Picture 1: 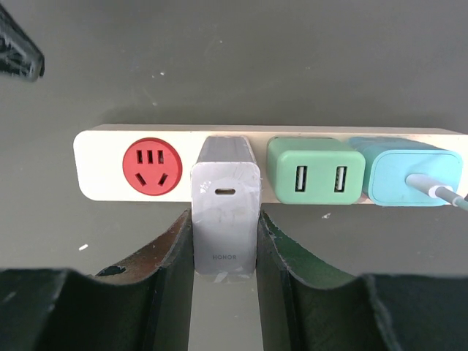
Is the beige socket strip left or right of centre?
left

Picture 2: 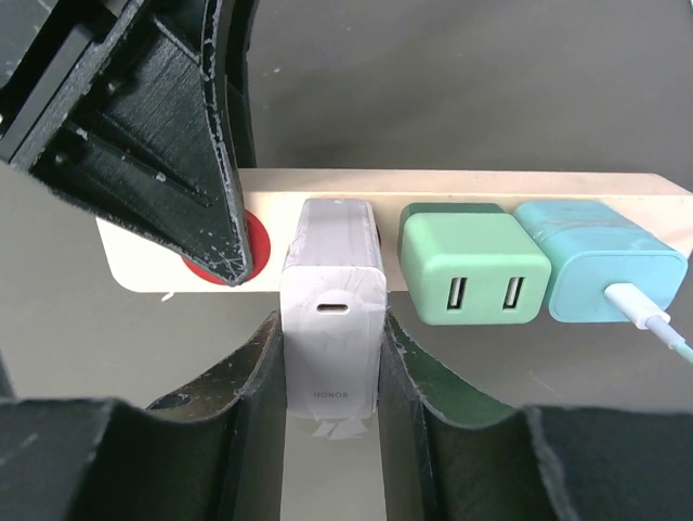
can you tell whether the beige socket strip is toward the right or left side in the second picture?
right

